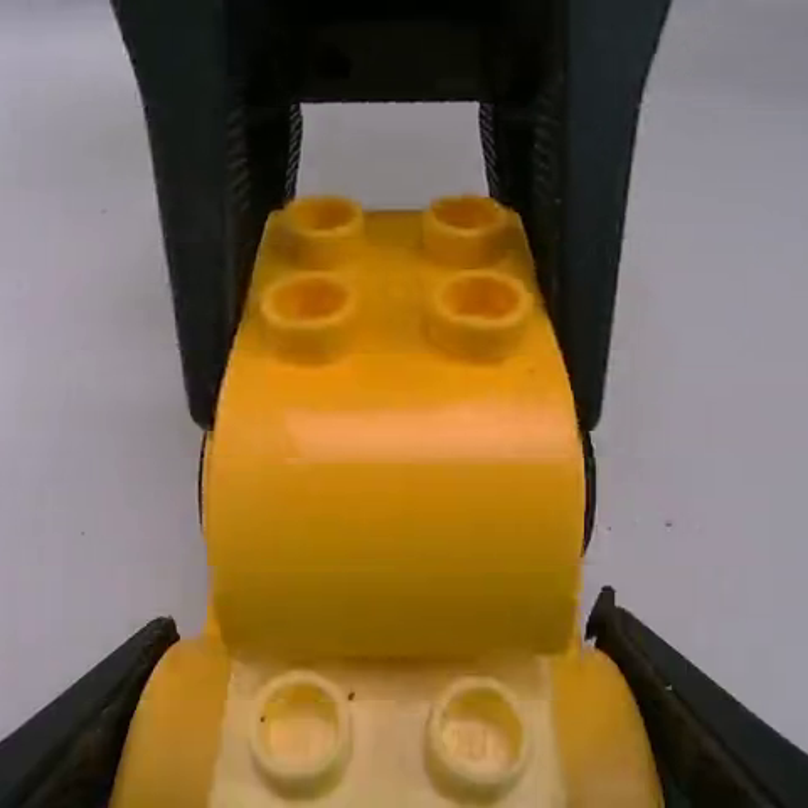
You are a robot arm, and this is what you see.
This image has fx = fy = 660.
Prompt: how far the yellow block at (393, 492) from gripper fingers
Response: 43mm

